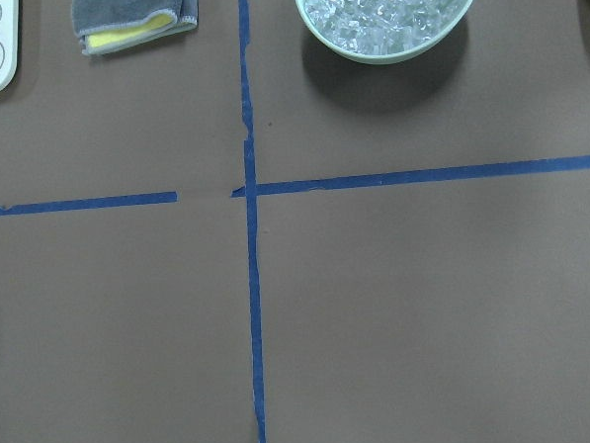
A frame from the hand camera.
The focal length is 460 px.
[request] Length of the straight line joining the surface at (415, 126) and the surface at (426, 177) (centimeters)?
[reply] 4.3 cm.
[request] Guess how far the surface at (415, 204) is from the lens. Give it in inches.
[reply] 14.6 in.
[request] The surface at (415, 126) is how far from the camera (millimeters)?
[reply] 374 mm.
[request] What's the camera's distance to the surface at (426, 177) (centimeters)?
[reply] 37.0 cm.
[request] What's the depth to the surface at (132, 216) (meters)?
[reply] 0.432 m.
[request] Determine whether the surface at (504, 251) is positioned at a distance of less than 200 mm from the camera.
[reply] No.
